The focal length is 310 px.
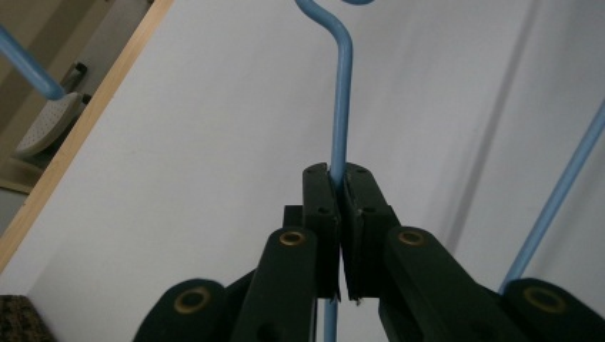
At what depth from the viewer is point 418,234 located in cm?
7.3

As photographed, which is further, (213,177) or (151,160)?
(151,160)

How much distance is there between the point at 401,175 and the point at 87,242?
0.296 metres

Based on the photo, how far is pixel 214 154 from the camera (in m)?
0.266

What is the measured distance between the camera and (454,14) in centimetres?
21.5

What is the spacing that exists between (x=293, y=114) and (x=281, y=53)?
6.9 cm

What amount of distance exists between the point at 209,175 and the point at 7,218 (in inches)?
52.35

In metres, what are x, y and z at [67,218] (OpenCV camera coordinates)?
(-0.248, 0.050, 0.323)

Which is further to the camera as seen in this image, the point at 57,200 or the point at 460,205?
the point at 57,200

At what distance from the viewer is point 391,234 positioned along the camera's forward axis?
0.073 meters

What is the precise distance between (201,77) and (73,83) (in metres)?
1.931

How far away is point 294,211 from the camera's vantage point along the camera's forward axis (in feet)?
0.304

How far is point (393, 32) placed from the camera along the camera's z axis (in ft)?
0.762

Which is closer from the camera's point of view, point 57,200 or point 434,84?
point 434,84

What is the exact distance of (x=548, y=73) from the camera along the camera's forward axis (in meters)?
0.175

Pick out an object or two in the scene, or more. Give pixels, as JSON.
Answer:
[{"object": "wire", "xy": [341, 107]}]

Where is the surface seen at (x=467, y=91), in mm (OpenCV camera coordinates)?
(102, -49, 192)

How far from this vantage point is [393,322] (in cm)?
7.1
